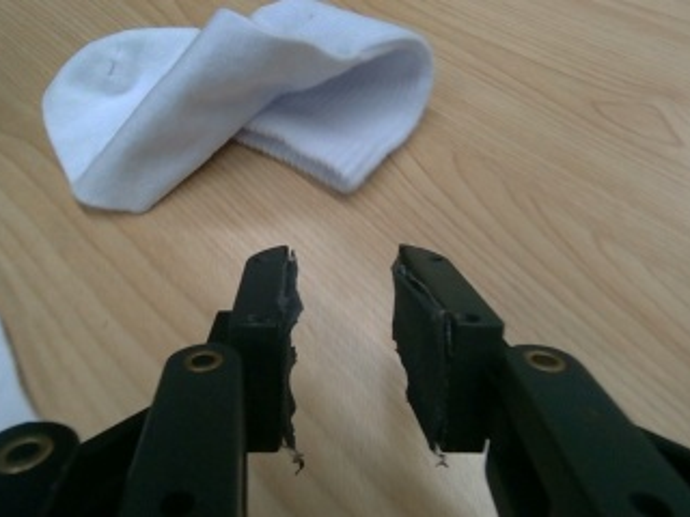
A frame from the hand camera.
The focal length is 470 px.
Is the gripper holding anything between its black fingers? No, the gap between the fingers is empty.
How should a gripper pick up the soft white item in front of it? Pinch a raised fold of the fabric between the fingers and lift it gently.
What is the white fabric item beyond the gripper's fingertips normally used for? Covering a foot
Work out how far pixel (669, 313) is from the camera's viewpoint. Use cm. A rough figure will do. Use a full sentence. Measured from the camera, pixel (669, 313) is 14 centimetres away.
